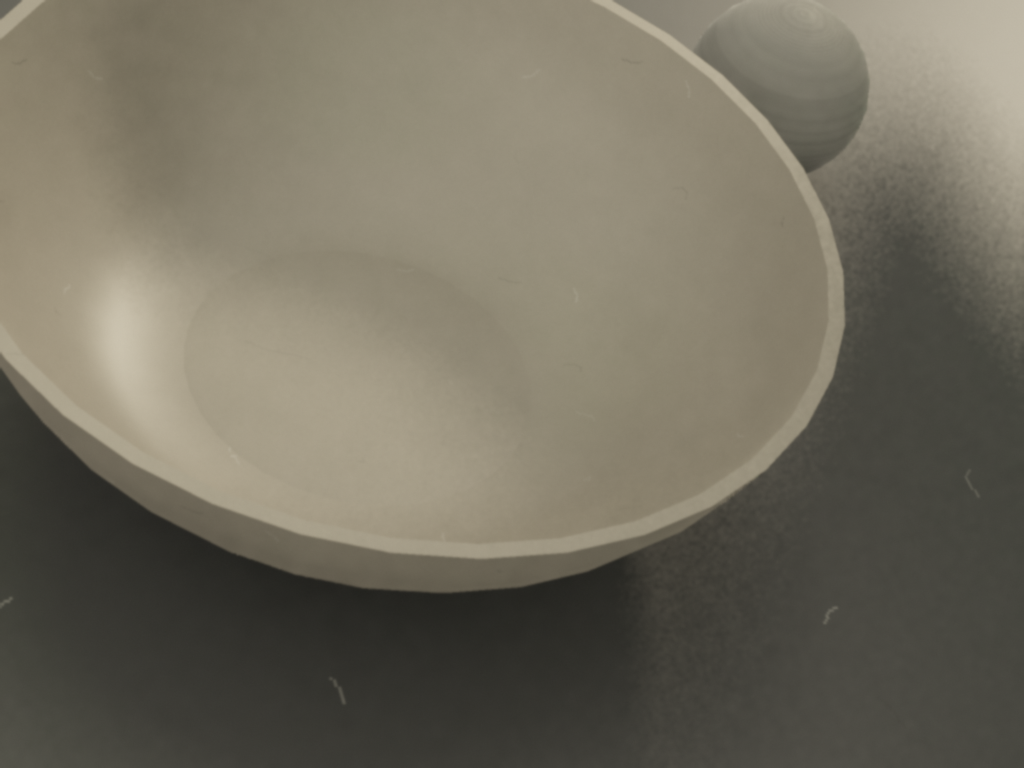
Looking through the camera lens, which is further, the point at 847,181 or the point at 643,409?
the point at 847,181

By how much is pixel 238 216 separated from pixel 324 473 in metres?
0.067

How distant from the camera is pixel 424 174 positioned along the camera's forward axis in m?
0.508

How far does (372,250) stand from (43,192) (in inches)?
2.76

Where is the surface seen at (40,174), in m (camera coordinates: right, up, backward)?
(-0.088, 0.039, -0.462)

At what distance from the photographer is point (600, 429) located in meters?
0.473

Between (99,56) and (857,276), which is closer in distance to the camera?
(99,56)

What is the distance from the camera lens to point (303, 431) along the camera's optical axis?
0.460 m

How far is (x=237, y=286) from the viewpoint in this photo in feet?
1.585

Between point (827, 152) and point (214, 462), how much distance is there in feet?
0.524

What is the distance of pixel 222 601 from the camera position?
0.433 metres

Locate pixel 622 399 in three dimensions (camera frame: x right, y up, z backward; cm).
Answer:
(2.1, -0.3, -47.7)

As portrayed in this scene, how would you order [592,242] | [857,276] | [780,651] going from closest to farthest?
[780,651], [592,242], [857,276]

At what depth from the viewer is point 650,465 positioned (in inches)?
18.00

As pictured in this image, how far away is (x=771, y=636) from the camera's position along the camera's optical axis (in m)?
0.456

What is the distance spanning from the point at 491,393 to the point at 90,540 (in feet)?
0.280

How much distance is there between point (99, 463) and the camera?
398 mm
